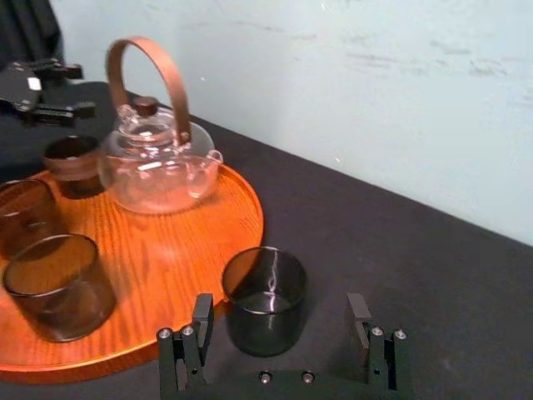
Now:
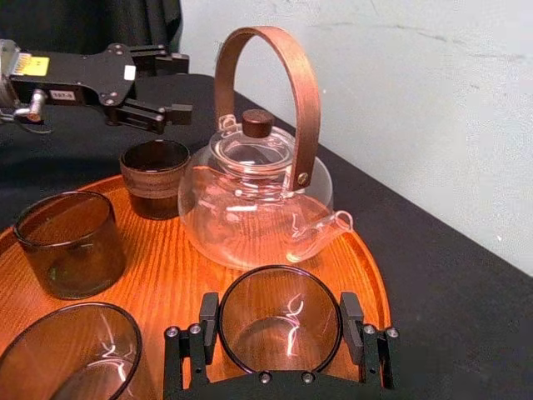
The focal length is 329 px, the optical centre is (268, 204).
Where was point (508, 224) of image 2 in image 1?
[338, 147]
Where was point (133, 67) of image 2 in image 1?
[36, 79]
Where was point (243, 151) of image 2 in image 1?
[141, 127]
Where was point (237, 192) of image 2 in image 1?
[143, 155]
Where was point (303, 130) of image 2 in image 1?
[177, 103]
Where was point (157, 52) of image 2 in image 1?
[53, 65]
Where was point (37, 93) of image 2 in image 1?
out of view
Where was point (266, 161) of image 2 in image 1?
[159, 130]
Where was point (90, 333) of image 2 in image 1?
[59, 262]
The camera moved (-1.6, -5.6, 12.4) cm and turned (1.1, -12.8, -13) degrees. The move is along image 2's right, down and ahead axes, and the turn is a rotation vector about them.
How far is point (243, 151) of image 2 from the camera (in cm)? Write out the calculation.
Same point in image 1: (141, 127)
Lens distortion: small
With the camera's turn undone = (141, 127) rotated by (-1.1, 12.8, 13) degrees = (238, 120)
Disparity in y = 120 - 151 = -31 px
Pixels from centre = 120 - 204 = -84 px
Depth = (focal length * move down - pixels from centre * move ahead) / disparity = (329 * (-5.6) - (-84) * 12.4) / (-31) = (-1842.4 - (-1041.6)) / (-31) = -800.8 / (-31) = 25.8 cm
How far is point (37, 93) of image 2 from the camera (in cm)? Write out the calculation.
Same point in image 1: out of view, so can't triangulate
Depth ≈ 27.7 cm
